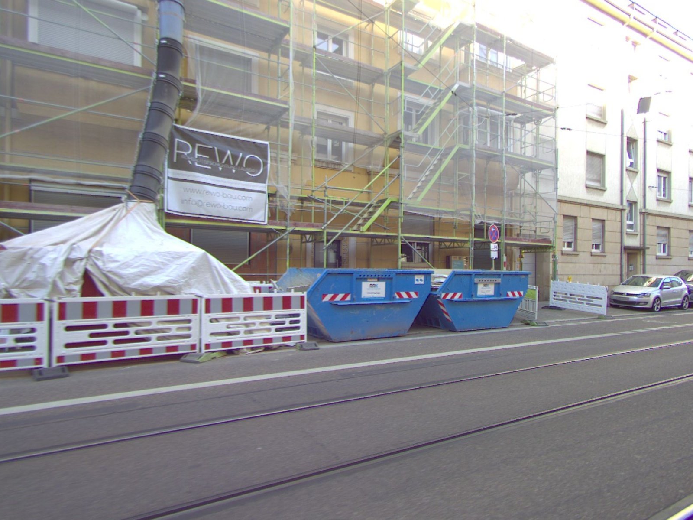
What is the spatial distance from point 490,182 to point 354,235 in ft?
20.2

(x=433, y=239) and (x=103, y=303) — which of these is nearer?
(x=103, y=303)

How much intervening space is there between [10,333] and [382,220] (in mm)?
9790

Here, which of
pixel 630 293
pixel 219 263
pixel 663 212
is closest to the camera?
pixel 219 263

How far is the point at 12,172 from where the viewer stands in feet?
30.9

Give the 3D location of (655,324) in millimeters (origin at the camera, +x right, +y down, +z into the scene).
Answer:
(8339, 1671, 11644)

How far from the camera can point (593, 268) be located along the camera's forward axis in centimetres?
2195

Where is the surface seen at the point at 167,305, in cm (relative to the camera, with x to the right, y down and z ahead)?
(-295, 72, 697)

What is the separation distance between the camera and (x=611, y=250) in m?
22.9

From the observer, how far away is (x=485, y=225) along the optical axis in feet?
47.9

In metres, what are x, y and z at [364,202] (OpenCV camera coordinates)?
(0.56, -1.82, 13.98)

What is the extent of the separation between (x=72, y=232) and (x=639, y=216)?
2739 centimetres

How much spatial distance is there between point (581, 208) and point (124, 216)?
20.8 meters

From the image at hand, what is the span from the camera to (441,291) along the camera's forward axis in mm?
10748

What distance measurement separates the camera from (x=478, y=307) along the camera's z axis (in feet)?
37.7

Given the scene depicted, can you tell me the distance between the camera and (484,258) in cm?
1787

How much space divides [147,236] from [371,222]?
8.55 m

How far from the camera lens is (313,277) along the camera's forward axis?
10822 millimetres

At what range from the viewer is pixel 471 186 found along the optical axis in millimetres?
17279

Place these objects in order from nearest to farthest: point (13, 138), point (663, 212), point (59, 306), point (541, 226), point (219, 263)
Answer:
point (59, 306) → point (13, 138) → point (219, 263) → point (541, 226) → point (663, 212)

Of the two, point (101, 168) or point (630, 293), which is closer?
point (101, 168)

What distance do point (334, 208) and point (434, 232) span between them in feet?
10.9

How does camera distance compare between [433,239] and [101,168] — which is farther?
[433,239]
